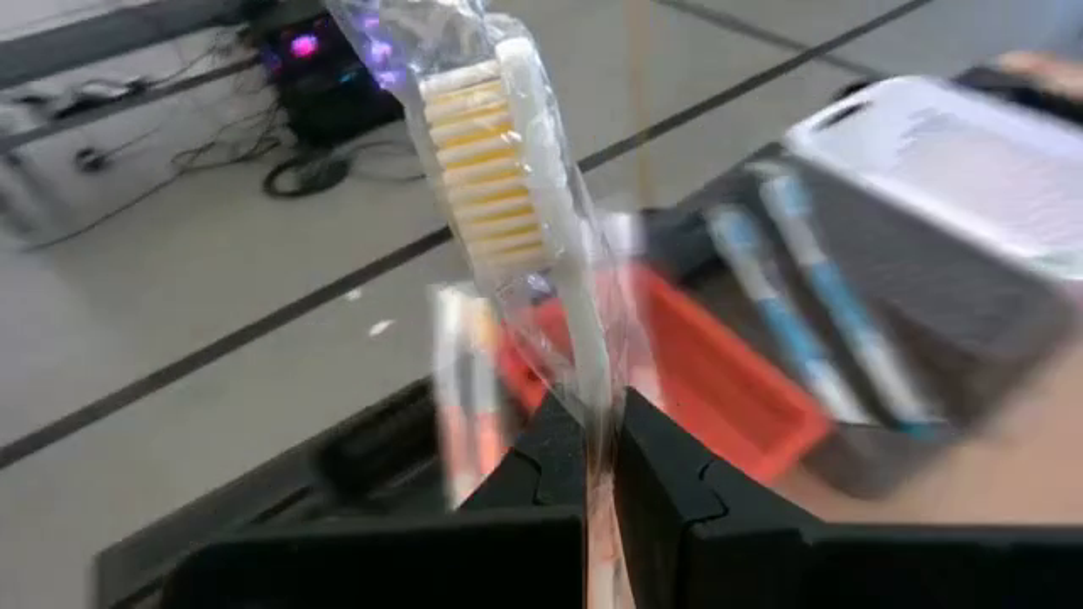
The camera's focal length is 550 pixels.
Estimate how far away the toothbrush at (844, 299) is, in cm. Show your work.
True span ~ 18.7 cm
Edges: (764, 163), (920, 428)
Apparent span = sqrt((920 - 764)**2 + (428 - 163)**2) = 308 px
Distance from the camera = focal length * true span / apparent span = 550 * 18.7 / 308 = 33.4 cm
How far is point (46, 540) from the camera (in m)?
1.174
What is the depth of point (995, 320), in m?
0.312
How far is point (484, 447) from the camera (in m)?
0.265
